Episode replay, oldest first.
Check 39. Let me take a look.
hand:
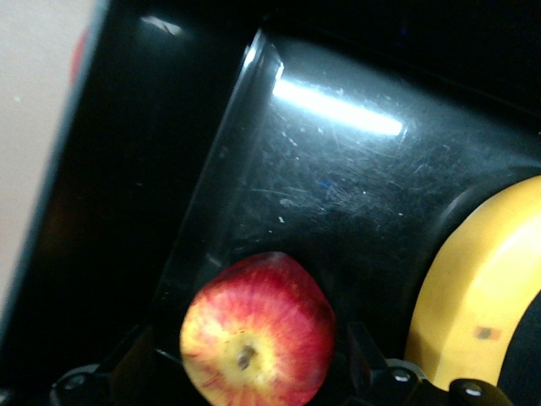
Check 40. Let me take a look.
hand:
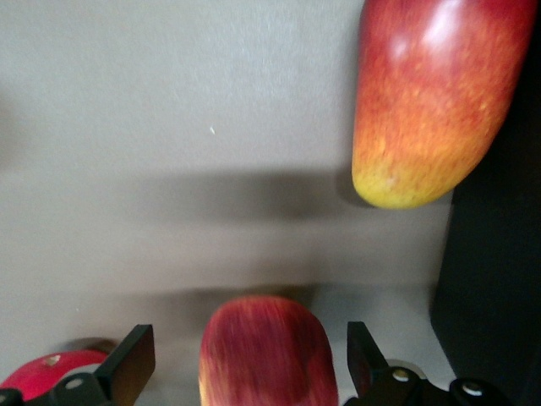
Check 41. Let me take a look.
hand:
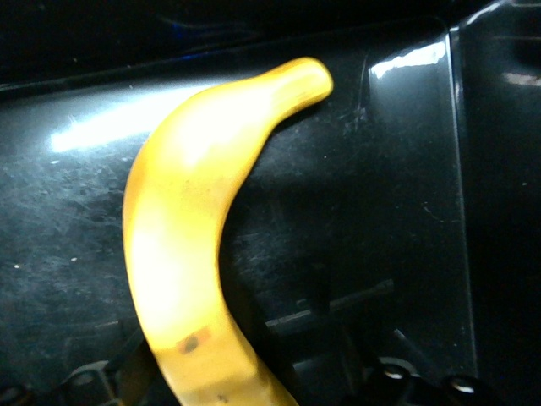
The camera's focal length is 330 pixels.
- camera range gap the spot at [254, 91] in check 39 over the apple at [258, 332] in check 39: 2 in
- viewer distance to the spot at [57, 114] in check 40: 7 in
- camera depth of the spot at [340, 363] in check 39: 8 in
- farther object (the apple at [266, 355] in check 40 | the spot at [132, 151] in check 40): The spot at [132, 151] in check 40
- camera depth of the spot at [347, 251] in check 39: 7 in
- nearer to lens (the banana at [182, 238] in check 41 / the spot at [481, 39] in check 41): The banana at [182, 238] in check 41
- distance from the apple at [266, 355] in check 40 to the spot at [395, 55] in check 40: 5 in
